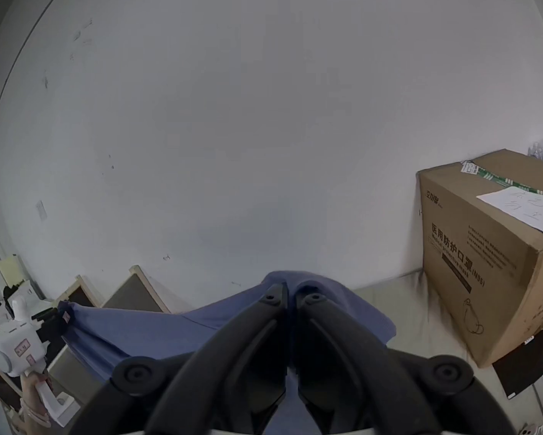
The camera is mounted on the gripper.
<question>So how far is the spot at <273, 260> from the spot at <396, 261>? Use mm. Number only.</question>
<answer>581</answer>
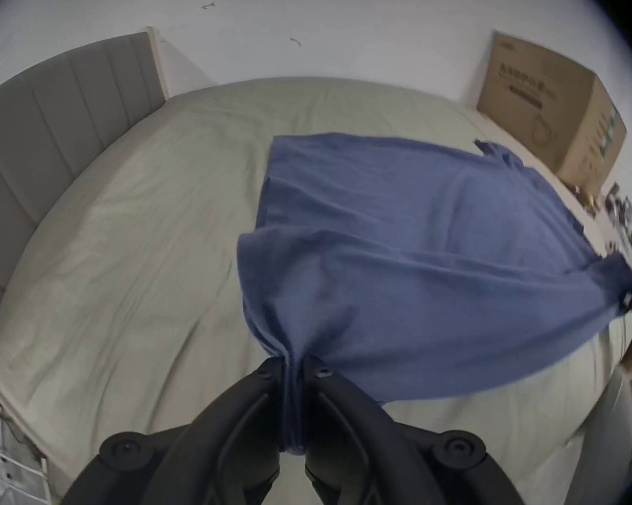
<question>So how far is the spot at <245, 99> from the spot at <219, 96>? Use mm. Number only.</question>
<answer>145</answer>
